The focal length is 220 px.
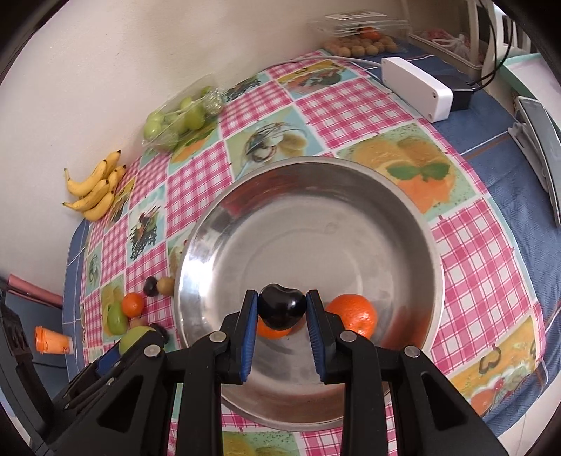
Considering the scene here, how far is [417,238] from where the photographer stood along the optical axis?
13.6 cm

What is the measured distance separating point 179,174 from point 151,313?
0.731ft

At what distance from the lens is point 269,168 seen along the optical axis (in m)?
0.202

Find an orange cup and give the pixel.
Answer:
(53,340)

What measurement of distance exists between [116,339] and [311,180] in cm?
39.1

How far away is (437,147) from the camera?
0.173 m

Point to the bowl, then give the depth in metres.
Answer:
(316, 218), 0.201 metres

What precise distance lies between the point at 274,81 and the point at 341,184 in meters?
0.297

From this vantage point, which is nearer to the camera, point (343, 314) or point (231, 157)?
point (343, 314)

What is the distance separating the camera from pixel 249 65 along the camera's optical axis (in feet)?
1.145

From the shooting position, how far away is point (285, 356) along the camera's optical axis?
0.554ft

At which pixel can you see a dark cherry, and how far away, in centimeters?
(282, 306), 10.9 centimeters

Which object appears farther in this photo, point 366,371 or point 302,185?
point 302,185

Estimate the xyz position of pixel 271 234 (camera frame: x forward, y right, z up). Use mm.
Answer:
(214, -8, 7)

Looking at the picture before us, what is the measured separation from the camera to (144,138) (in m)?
0.331

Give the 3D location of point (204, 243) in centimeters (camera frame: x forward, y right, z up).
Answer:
(21.7, -7.9, -0.3)

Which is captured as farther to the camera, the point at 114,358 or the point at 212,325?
the point at 212,325

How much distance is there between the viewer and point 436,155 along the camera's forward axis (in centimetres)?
17.1

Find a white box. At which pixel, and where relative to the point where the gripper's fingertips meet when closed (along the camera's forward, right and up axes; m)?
[417,88], offset (0.040, 0.166, 0.221)

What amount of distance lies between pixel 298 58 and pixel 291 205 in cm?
36.8

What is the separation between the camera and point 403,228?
14.8 centimetres
